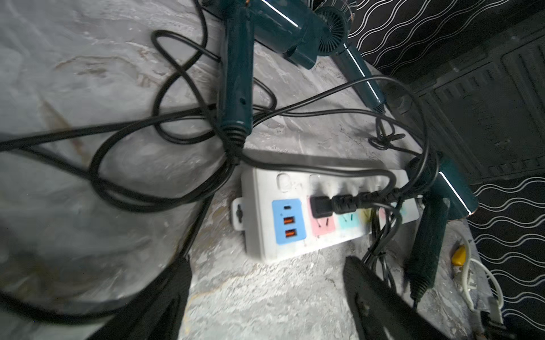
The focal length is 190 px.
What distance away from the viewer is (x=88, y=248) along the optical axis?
117 mm

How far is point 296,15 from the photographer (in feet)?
0.74

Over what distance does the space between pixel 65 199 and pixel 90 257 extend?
37 mm

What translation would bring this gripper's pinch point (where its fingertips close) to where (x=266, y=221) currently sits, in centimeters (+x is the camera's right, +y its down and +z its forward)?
(-0.2, -0.4, 6.1)

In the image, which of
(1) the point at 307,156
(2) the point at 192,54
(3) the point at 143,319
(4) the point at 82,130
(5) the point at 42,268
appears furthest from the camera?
(1) the point at 307,156

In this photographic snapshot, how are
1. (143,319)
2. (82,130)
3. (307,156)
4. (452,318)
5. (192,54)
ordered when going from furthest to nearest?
(452,318)
(307,156)
(192,54)
(82,130)
(143,319)

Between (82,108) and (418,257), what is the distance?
0.44 metres

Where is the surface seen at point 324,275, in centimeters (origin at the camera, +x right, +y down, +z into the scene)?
(6.1, 11.8, 20.9)

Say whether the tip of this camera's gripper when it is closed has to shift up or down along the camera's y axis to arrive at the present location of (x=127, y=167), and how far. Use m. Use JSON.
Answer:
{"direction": "up", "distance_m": 0.045}

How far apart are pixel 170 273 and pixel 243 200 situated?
0.10 meters

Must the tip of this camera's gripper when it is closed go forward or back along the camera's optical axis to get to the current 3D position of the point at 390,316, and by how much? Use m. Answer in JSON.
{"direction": "back", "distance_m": 0.033}

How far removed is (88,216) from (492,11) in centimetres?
74.2

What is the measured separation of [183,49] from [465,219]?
77.6cm

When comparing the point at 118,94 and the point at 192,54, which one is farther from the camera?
the point at 192,54

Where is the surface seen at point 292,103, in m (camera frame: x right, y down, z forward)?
(0.033, -0.073, 0.260)

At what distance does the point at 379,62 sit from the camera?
51.8cm

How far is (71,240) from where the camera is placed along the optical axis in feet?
0.38

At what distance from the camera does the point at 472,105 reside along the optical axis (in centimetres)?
36.4

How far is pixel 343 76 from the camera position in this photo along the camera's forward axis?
362 mm

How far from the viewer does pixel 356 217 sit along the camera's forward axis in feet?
0.72

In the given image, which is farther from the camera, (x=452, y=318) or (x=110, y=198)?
(x=452, y=318)

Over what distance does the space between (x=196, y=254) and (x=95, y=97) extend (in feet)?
0.44

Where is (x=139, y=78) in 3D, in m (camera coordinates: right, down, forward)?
(-0.109, -0.065, 0.162)

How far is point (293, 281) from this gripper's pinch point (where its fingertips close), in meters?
0.11

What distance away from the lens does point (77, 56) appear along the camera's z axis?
142 millimetres

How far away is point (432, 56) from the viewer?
0.37 m

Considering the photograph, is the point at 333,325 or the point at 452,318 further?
the point at 452,318
